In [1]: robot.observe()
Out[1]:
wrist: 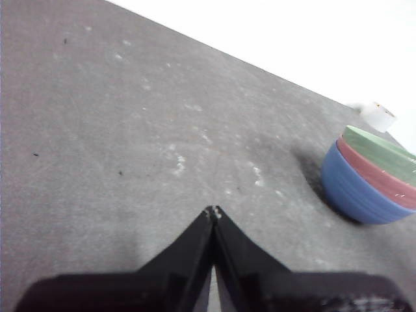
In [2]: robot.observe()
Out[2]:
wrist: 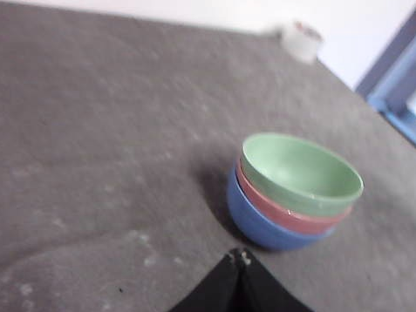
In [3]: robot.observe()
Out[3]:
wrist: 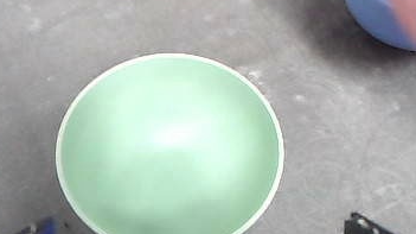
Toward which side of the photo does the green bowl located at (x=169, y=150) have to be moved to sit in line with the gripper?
right
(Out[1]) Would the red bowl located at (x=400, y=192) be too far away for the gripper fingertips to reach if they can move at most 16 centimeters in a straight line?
Yep
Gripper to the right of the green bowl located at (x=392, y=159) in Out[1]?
Nope
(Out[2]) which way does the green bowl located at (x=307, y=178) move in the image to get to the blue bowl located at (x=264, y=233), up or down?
down
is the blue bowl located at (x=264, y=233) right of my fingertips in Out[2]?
Yep
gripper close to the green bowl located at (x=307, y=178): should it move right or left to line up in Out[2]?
right
